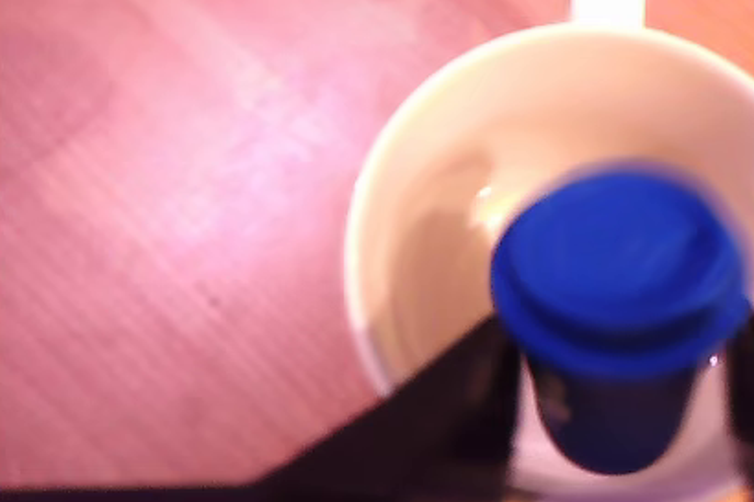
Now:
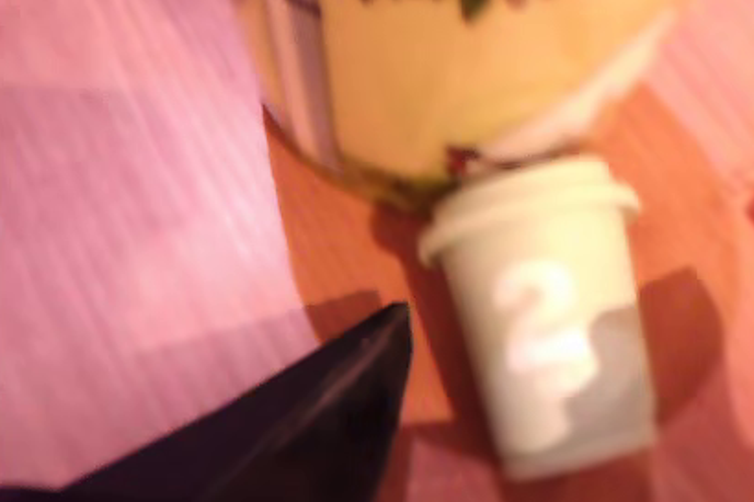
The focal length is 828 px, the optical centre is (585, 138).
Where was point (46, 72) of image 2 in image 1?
[286, 456]
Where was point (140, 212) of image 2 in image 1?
out of view
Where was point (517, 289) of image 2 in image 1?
out of view
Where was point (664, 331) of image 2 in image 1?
out of view
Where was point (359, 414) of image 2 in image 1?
on the gripper
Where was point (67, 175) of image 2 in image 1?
out of view
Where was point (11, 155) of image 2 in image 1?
out of view
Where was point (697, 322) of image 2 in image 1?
out of view
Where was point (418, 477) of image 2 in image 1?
out of view
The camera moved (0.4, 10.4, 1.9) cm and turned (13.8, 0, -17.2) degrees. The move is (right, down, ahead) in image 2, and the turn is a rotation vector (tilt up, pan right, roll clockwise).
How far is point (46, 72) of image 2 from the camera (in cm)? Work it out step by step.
Match in image 1: (286, 456)
Lens distortion: small
Without the rotation = (286, 456) rotated by (-13.8, 0, 17.2) degrees = (128, 587)
Parallax in y = 587 - 72 = 515 px
Pixels from centre = 587 - 138 = 449 px
Depth = (focal length × move down - pixels from centre × move ahead) / parallax = (828 × 10.4 - 449 × 1.9) / 515 = (8611.2 - 853.1) / 515 = 7758.1 / 515 = 15.1 cm
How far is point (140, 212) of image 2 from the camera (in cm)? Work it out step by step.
Match in image 1: out of view, so can't triangulate
Depth by eye ≈ 14.2 cm
